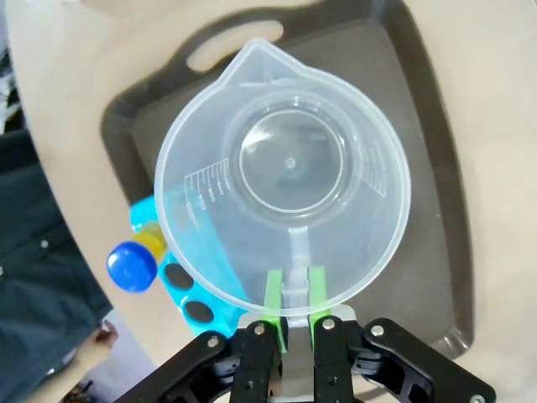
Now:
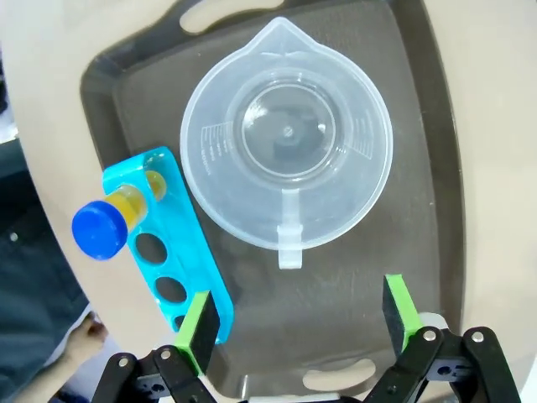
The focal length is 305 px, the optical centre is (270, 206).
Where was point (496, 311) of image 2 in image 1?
[510, 311]
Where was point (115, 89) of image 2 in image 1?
[133, 129]
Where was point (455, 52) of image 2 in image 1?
[452, 66]
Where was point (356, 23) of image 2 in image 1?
[353, 50]
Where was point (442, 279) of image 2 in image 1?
[454, 285]
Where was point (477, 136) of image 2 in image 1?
[480, 146]
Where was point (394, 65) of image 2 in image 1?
[393, 87]
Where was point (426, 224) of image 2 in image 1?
[434, 235]
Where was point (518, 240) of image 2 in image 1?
[527, 242]
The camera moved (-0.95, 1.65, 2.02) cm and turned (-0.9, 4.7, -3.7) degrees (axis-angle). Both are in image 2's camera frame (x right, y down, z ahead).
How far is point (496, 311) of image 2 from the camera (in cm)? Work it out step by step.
Same point in image 1: (510, 311)
Lens distortion: too large to triangulate
Depth: about 29.0 cm
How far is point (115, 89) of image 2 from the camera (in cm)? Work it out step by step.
Same point in image 1: (133, 129)
Lens distortion: too large to triangulate
Depth: about 23.2 cm
